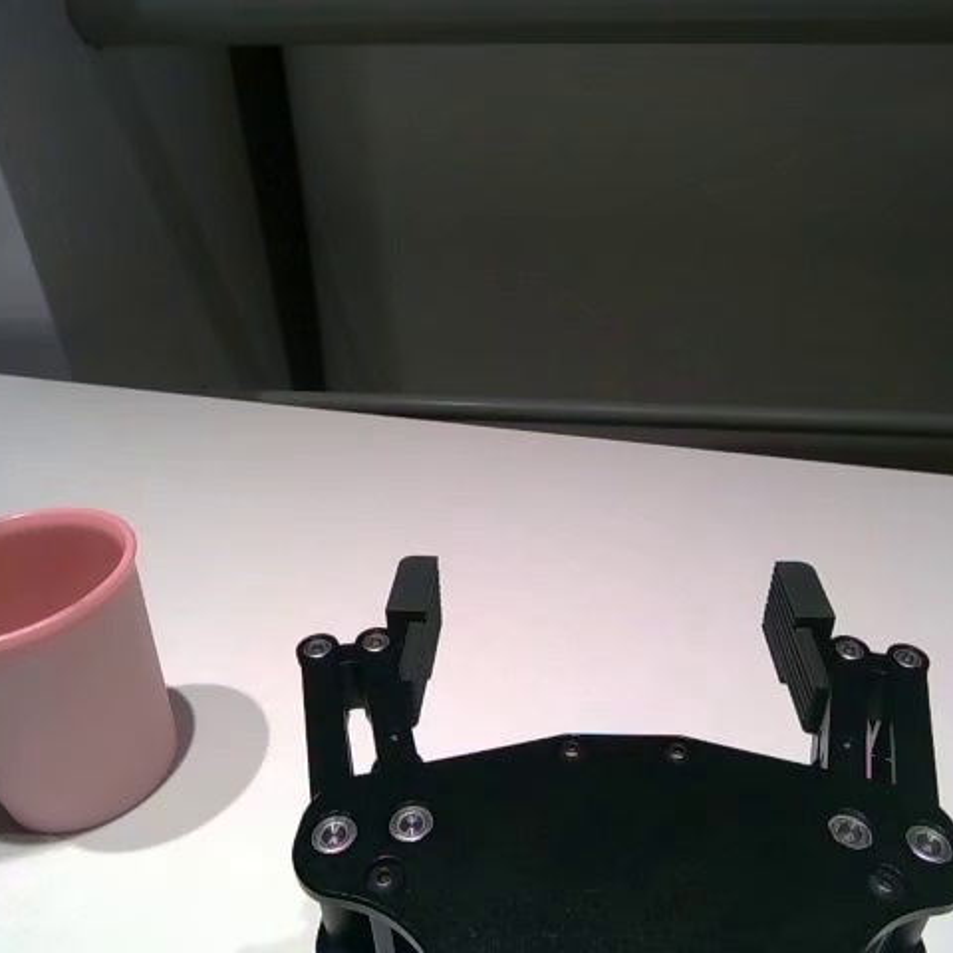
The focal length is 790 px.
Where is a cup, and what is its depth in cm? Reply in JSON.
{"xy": [38, 666], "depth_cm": 20.9}
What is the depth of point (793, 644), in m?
0.156
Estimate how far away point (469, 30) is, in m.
0.605
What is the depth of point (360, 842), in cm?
10.2
